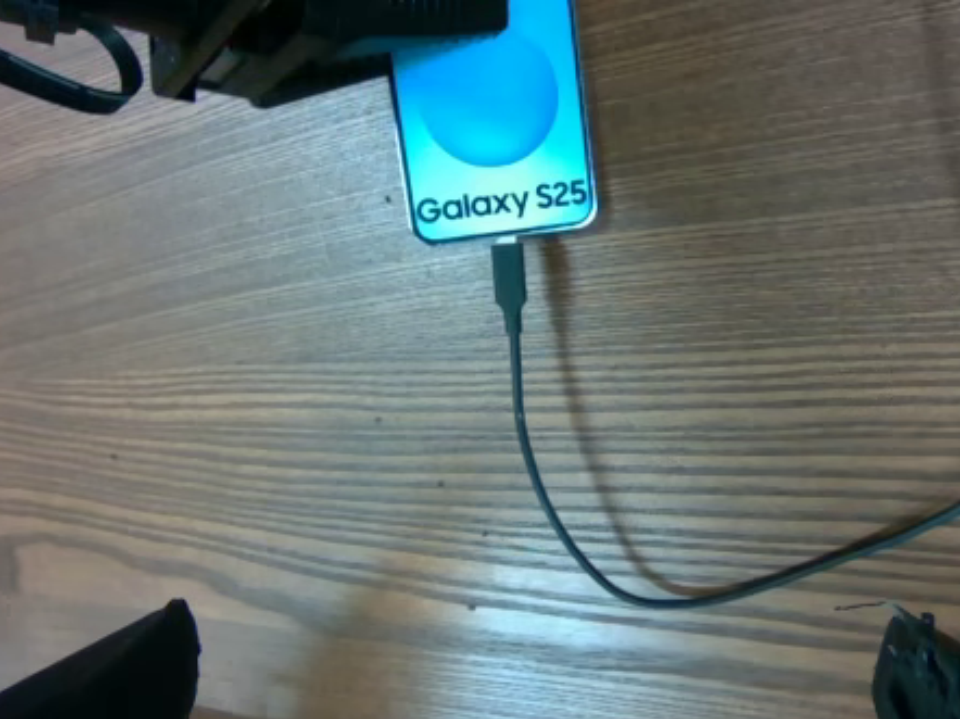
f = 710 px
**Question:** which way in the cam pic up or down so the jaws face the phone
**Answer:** up

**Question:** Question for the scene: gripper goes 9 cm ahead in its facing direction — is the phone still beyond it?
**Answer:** yes

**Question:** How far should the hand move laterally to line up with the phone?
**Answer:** 1.9 cm to the left

